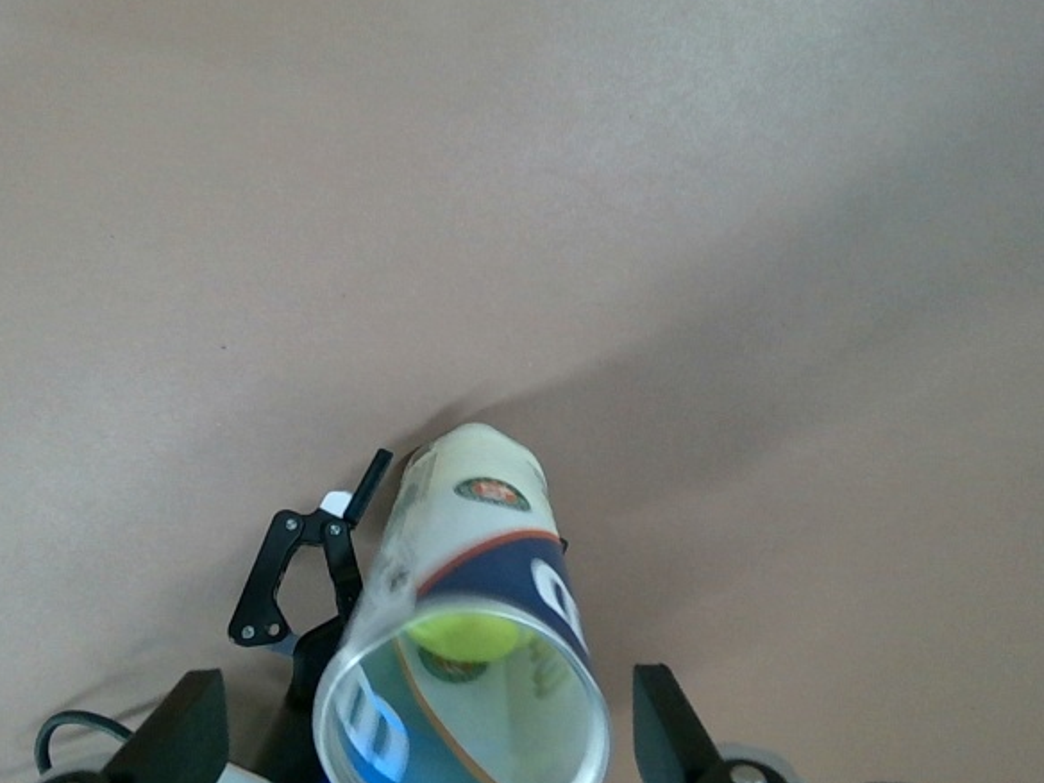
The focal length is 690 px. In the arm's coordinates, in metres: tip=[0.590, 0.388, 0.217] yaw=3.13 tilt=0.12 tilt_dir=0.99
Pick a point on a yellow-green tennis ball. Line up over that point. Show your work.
Yellow-green tennis ball: pixel (469, 637)
Where the gripper would land: (440, 629)
Error right in the picture ≈ 0.004 m
Error up in the picture ≈ -0.026 m
Picture right, in the arm's axes = (cos(yaw), sin(yaw)) = (cos(3.13), sin(3.13)) = (-1.000, 0.012)
Picture up, in the arm's axes = (-sin(yaw), cos(yaw)) = (-0.012, -1.000)
Move = error right · picture right + error up · picture up = 0.004 · (-1.000, 0.012) + (-0.026) · (-0.012, -1.000) = (-0.004, 0.026) m
Target = tip + move = (0.590, 0.388) + (-0.004, 0.026) = (0.586, 0.414) m
Length of the move = √((-0.004)² + 0.026²) = 0.026 m
Lined up already (within 0.02 m)? 0.026 ≥ 0.02, so no
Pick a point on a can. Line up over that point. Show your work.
Can: pixel (462, 726)
Where the gripper would land: (440, 629)
Error right in the picture ≈ 0.004 m
Error up in the picture ≈ -0.047 m
Picture right, in the arm's axes = (cos(yaw), sin(yaw)) = (cos(3.13), sin(3.13)) = (-1.000, 0.012)
Picture up, in the arm's axes = (-sin(yaw), cos(yaw)) = (-0.012, -1.000)
Move = error right · picture right + error up · picture up = 0.004 · (-1.000, 0.012) + (-0.047) · (-0.012, -1.000) = (-0.003, 0.047) m
Target = tip + move = (0.590, 0.388) + (-0.003, 0.047) = (0.587, 0.435) m
Length of the move = √((-0.003)² + 0.047²) = 0.047 m
Lined up already (within 0.02 m)? 0.047 ≥ 0.02, so no
